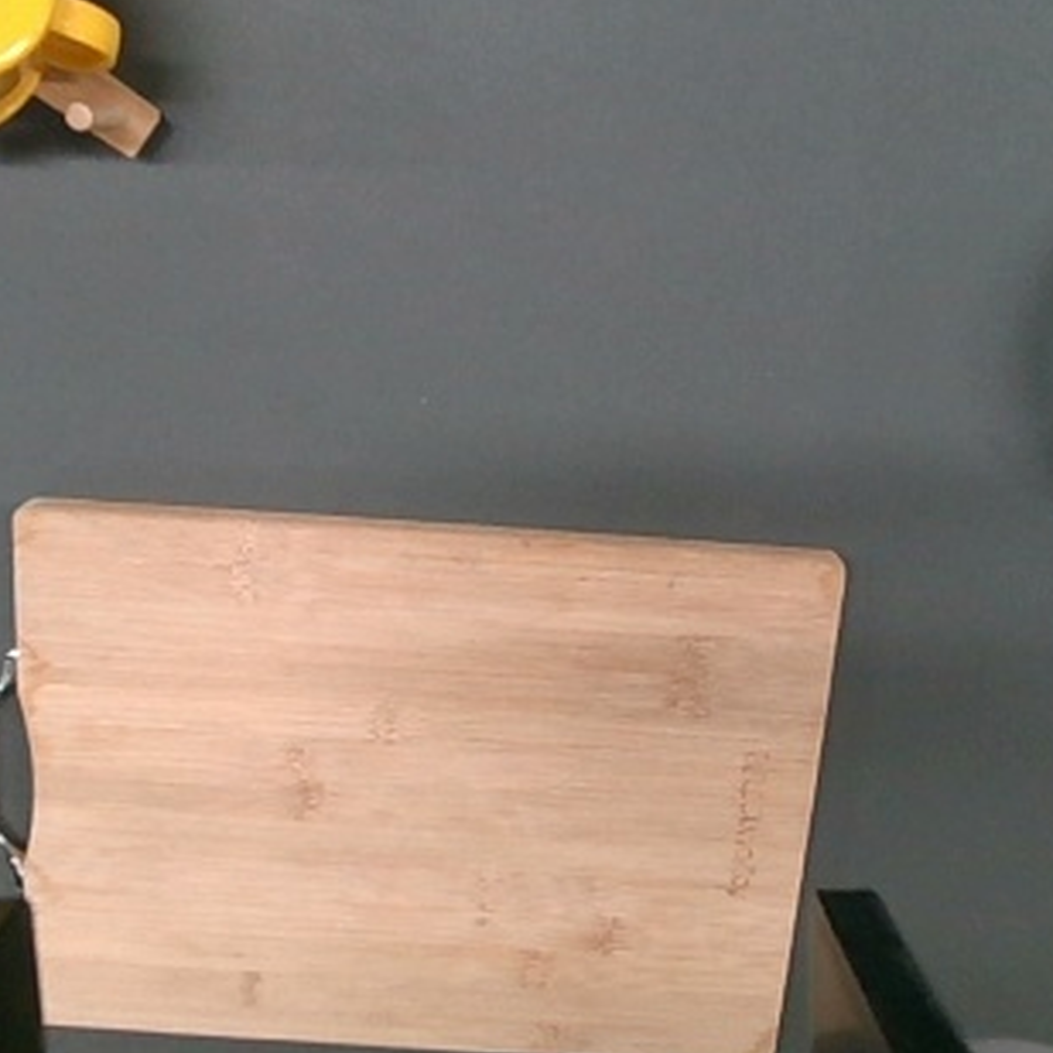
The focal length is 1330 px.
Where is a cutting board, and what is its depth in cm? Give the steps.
Position in the image: (384, 781)
Endpoints: (34, 761), (808, 811)
Apparent size = sqrt((808 - 34)^2 + (811 - 761)^2) = 776 px
Real size ≈ 32.5 cm
Distance from the camera = focal length * real size / apparent size = 1330 * 32.5 / 776 = 55.7 cm
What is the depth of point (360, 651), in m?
0.539
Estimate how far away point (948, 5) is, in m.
0.488
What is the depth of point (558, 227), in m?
0.506
